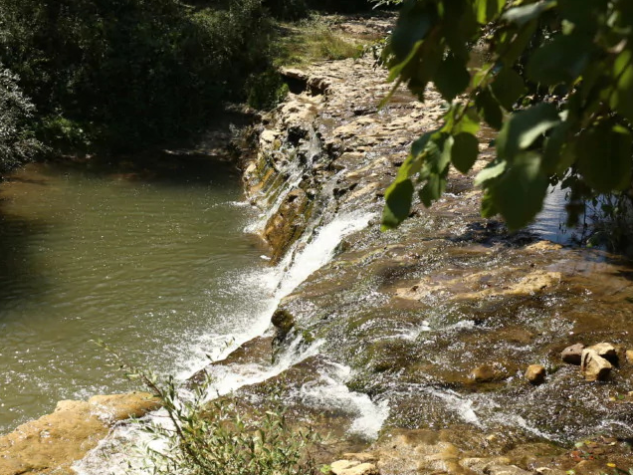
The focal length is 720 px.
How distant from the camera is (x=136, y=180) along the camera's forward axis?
15.0m

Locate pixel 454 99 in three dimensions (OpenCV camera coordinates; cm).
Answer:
(23, -23, 122)

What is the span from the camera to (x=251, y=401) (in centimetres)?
596

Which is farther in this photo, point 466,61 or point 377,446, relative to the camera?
point 377,446

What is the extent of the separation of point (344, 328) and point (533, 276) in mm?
1950

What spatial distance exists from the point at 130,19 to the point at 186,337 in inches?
478

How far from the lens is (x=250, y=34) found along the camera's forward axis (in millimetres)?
19440

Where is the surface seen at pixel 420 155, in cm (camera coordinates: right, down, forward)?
(17, -14, 122)

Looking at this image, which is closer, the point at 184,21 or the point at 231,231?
the point at 231,231

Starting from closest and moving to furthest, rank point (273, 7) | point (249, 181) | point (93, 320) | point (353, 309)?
point (353, 309), point (93, 320), point (249, 181), point (273, 7)

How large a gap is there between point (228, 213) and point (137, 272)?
322cm

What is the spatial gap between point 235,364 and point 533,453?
3308 mm

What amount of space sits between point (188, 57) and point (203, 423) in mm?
15509

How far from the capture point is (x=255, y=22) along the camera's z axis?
64.7 feet

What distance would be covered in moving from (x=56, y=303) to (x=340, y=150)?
5353 millimetres

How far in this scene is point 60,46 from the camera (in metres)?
17.0

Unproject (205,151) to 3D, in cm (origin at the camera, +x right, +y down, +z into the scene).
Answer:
(-270, -207, 1736)

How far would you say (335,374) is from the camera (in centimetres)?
612

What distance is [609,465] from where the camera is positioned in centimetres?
453

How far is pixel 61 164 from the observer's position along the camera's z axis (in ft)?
51.2

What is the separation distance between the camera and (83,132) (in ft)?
53.7

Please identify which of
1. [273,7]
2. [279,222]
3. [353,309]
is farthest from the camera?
[273,7]

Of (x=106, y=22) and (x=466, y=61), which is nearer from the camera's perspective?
(x=466, y=61)
